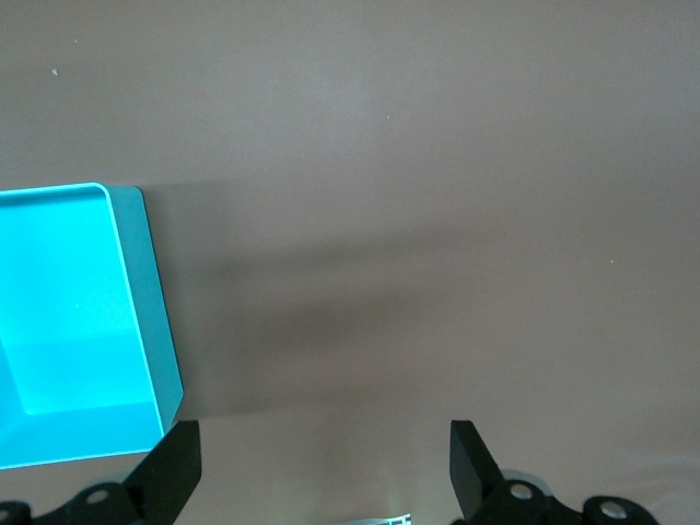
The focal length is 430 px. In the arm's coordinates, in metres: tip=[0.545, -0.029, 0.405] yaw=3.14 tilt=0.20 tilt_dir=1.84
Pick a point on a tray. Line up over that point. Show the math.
Tray: pixel (148, 295)
Going straight down, the gripper lands at: (328, 229)
Error right in the image ≈ -0.221 m
Error up in the image ≈ -0.063 m
Image right, in the arm's axes = (cos(yaw), sin(yaw)) = (cos(3.14), sin(3.14)) = (-1.000, 0.002)
Image up, in the arm's axes = (-sin(yaw), cos(yaw)) = (-0.002, -1.000)
Move = error right * image right + error up * image up = -0.221 * (-1.000, 0.002) + (-0.063) * (-0.002, -1.000) = (0.221, 0.063) m
New position = tip + move = (0.545, -0.029) + (0.221, 0.063) = (0.766, 0.034) m
Length of the move = sqrt(0.221^2 + 0.063^2) = 0.230 m
Lined up to begin with (within 0.02 m)? 0.230 >= 0.02, so no
